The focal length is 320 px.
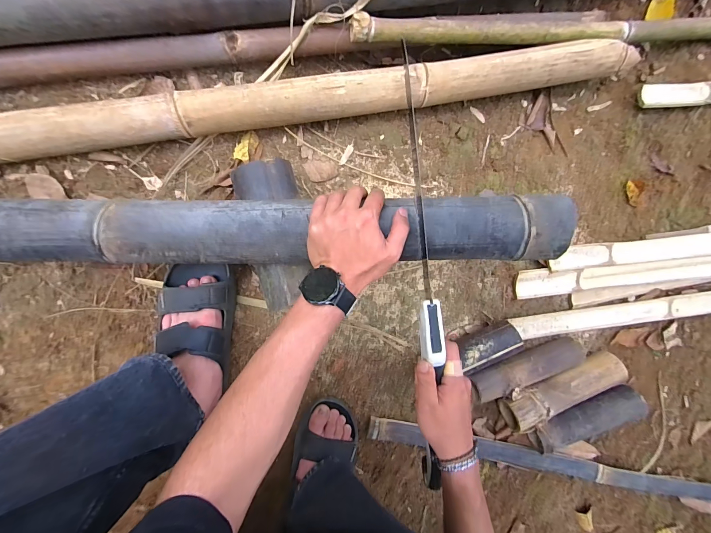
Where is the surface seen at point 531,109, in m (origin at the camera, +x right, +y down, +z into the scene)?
(0.342, -0.305, 0.616)

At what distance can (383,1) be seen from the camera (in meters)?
0.484

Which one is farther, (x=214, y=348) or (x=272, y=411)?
(x=214, y=348)

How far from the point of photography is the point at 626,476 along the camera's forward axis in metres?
0.658

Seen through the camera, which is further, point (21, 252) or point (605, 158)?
point (605, 158)

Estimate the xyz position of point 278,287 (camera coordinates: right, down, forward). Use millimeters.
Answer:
(-113, 30, 464)

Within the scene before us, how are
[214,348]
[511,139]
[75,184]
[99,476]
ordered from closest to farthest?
[99,476] → [214,348] → [75,184] → [511,139]

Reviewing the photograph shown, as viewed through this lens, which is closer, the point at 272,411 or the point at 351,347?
the point at 272,411

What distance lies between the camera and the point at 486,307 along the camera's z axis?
24.84 inches

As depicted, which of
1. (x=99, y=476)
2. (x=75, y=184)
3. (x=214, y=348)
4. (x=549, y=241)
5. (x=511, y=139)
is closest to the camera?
(x=99, y=476)

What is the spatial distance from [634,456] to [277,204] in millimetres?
910

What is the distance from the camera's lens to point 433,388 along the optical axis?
0.366 m

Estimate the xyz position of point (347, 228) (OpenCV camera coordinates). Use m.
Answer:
(-0.009, -0.041, 0.343)

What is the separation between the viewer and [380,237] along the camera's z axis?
13.84 inches

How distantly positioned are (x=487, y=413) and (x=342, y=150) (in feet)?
1.955

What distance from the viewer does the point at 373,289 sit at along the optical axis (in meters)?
0.579

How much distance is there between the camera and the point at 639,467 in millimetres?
688

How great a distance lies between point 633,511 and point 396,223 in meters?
0.874

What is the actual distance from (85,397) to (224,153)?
0.396m

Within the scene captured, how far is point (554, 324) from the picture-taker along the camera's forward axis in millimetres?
647

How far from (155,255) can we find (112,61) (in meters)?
0.307

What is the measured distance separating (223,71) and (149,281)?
374mm

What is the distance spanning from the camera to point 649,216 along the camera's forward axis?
673 millimetres
